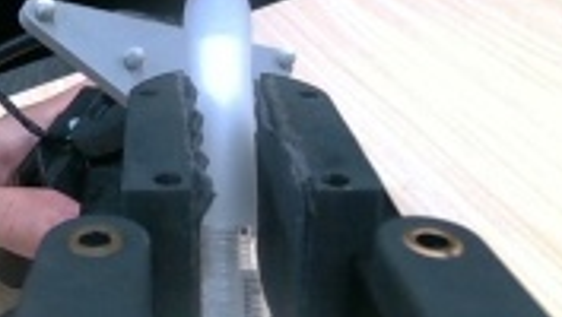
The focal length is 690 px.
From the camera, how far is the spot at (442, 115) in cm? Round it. That's 39 cm.
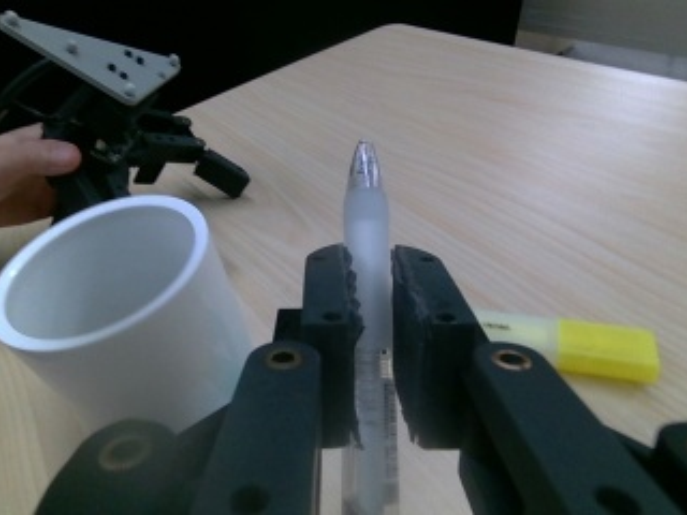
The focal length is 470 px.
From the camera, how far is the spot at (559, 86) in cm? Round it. That's 44 cm.
